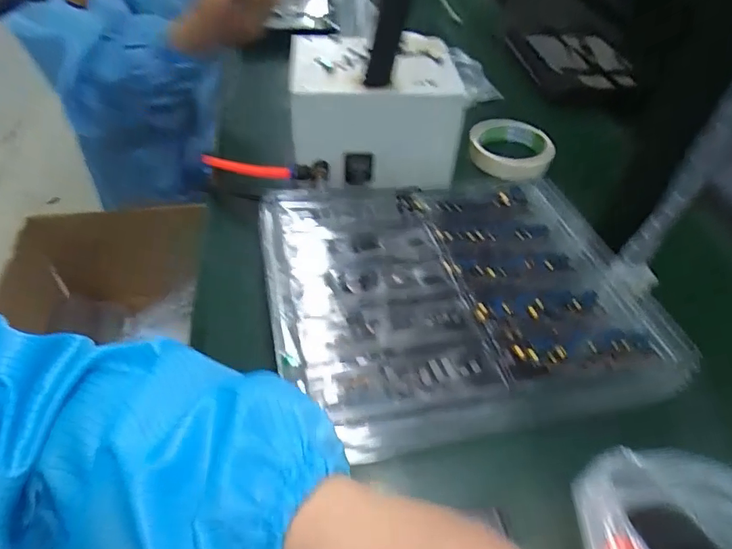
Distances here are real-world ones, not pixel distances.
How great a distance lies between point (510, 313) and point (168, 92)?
19.88 inches

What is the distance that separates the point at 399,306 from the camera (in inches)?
13.45

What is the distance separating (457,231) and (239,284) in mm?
436

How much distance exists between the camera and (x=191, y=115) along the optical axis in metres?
0.611

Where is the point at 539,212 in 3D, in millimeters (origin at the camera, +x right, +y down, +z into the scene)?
(158, -56, 432)

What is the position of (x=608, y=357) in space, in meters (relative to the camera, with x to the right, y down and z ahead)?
(0.167, 0.057, 0.327)

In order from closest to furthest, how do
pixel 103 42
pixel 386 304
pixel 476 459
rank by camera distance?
pixel 476 459, pixel 386 304, pixel 103 42

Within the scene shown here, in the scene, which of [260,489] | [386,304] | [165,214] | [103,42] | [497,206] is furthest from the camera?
[165,214]

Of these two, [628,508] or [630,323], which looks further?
[630,323]

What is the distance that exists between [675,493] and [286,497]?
0.597 ft

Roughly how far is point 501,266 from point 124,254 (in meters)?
0.594

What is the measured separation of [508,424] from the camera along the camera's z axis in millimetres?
306

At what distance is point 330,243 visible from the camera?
38.3cm

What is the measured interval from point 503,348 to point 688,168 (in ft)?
0.579

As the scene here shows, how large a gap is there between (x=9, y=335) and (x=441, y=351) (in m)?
0.256

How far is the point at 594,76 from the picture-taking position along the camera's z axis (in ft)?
2.148

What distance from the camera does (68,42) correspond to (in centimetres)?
60.3

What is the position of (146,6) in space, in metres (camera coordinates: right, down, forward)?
(-0.302, -0.369, 0.654)

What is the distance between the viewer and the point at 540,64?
71.5 centimetres

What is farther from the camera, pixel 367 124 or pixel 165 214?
pixel 165 214

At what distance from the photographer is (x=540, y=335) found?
335 mm

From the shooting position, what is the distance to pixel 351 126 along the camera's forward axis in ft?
1.550

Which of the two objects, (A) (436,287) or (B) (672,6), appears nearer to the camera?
(A) (436,287)
